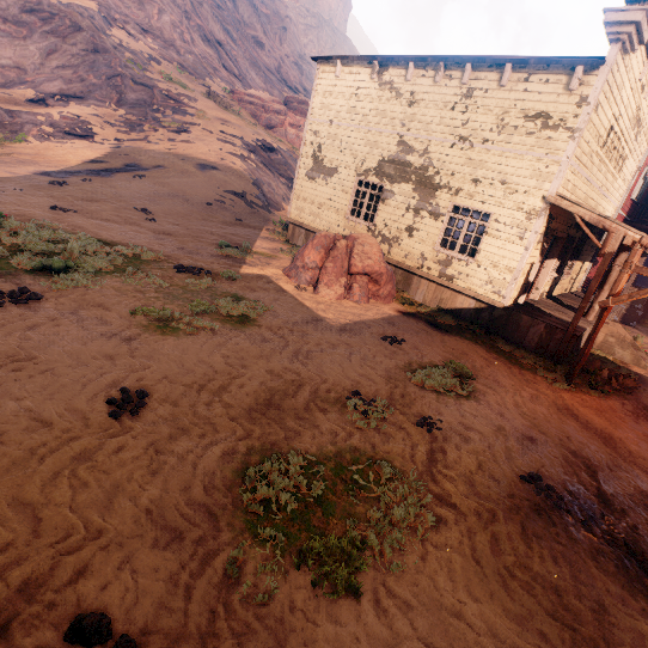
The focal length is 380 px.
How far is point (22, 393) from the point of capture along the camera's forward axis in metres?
4.53

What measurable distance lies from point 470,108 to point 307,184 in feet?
22.8

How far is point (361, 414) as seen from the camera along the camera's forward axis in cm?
588

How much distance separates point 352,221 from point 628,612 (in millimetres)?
12886

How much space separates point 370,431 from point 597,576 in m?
2.95

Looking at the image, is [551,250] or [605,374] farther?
[551,250]

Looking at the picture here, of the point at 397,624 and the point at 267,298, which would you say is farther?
the point at 267,298

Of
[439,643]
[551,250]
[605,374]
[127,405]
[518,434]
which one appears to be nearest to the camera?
[439,643]

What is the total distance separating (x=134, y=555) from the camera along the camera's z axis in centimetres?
317

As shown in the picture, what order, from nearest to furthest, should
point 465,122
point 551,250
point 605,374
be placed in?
point 605,374 < point 465,122 < point 551,250

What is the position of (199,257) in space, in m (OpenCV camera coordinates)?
(-3.73, -1.99, 11.55)

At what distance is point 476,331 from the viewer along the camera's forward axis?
10.8 metres

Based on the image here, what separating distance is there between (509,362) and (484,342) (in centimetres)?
115

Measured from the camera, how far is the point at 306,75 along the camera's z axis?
64.8m

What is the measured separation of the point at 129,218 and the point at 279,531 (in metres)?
13.3

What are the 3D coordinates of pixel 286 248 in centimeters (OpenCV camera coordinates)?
(-154, -315, 1588)

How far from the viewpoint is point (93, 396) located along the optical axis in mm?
4879

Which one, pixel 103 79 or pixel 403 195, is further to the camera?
pixel 103 79

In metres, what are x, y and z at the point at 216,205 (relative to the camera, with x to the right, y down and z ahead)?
(-5.39, -6.03, 19.47)

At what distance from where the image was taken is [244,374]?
6.16 metres

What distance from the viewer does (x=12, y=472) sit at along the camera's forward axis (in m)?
3.53

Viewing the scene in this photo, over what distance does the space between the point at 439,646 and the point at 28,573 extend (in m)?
3.17

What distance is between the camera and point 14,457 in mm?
3687
